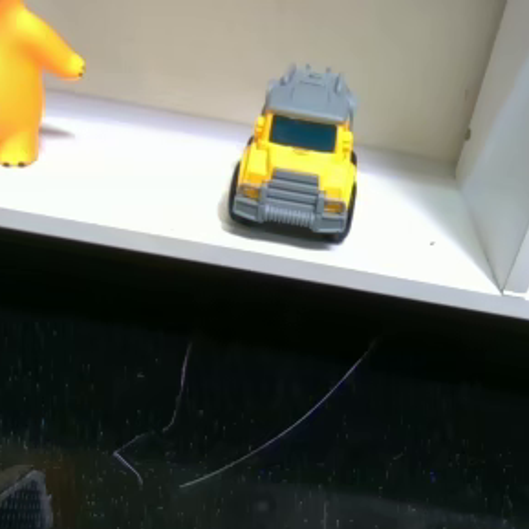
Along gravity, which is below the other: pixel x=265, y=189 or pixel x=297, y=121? Pixel x=265, y=189
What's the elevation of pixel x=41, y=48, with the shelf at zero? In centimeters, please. 6.2 centimetres
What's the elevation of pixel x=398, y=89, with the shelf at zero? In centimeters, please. 4.3 centimetres
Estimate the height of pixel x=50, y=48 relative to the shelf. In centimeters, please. 6.2 centimetres
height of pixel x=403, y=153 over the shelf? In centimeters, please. 0.0 centimetres
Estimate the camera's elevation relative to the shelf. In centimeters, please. 14.9 centimetres
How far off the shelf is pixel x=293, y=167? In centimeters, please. 4.2 centimetres
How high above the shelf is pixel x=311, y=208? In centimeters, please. 2.6 centimetres
